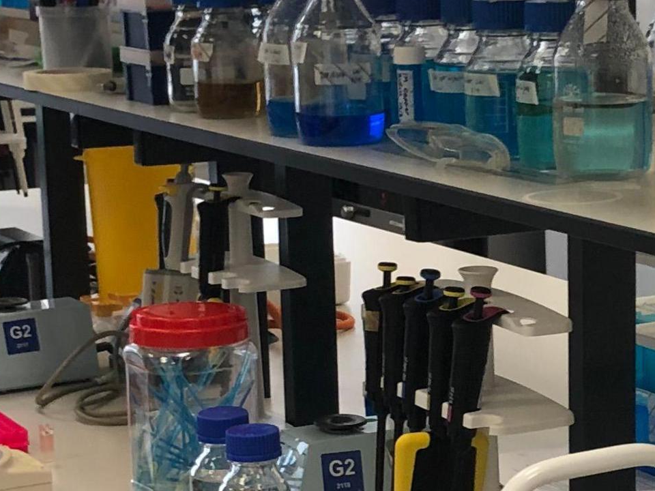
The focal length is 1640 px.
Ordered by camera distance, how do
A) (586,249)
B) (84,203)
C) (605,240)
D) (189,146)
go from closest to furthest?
1. (605,240)
2. (586,249)
3. (189,146)
4. (84,203)

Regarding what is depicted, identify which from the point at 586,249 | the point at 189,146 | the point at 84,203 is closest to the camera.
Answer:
the point at 586,249

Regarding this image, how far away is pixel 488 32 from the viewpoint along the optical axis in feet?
5.60

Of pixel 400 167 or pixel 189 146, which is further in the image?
pixel 189 146

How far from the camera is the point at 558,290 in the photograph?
9.95 ft

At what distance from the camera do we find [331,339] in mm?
2212

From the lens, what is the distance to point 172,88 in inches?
85.9

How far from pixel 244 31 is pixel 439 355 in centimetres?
62

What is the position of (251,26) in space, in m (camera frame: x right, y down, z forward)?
(-0.10, -0.28, 2.10)

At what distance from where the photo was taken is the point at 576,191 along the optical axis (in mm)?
1560

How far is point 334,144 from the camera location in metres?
1.83

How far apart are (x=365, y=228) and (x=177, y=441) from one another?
1.86 meters

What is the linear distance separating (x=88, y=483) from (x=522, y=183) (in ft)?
2.53

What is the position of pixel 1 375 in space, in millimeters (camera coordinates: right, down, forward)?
(-501, 202, 2500)

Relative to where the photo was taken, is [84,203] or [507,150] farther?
[84,203]

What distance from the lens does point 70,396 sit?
2.48 meters

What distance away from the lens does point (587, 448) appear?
1731mm

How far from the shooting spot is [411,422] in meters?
1.70

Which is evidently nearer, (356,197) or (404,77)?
(404,77)

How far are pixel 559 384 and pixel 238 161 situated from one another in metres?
0.59

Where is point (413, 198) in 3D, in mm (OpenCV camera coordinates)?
(89, -50, 1746)

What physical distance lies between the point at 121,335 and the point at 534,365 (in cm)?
65

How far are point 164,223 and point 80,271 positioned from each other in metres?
0.42
